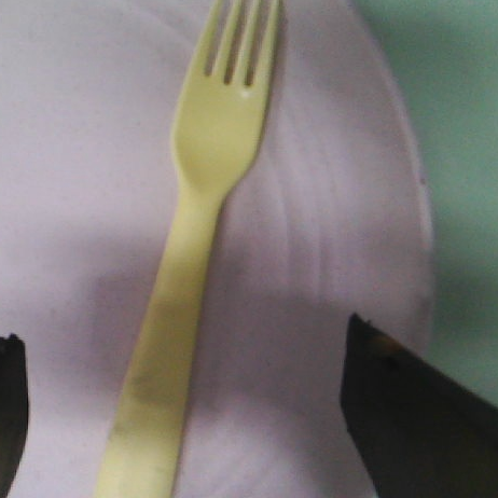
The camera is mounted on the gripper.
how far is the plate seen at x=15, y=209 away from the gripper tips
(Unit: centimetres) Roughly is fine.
Estimated at 8 cm.

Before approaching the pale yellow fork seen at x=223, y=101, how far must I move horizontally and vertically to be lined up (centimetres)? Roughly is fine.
1 cm to the right and 5 cm up should do it.

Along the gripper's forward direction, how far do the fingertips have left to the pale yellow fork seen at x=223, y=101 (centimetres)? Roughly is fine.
6 cm more.

